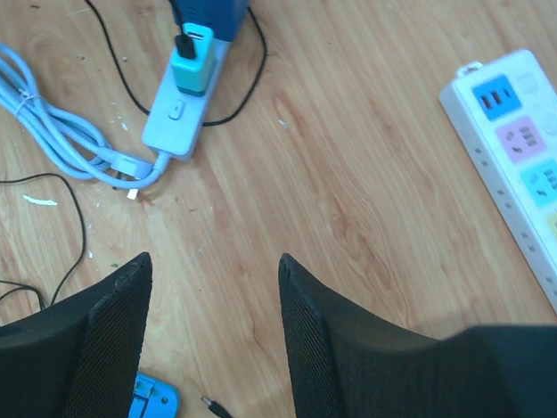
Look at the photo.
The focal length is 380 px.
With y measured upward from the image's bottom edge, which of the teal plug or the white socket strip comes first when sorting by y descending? the teal plug
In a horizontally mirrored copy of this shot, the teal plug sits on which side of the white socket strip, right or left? right
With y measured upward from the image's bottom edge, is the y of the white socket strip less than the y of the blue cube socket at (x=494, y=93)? yes
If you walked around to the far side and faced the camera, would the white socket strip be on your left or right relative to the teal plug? left
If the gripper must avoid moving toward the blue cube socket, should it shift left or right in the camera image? left
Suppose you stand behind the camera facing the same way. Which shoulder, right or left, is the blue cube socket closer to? right
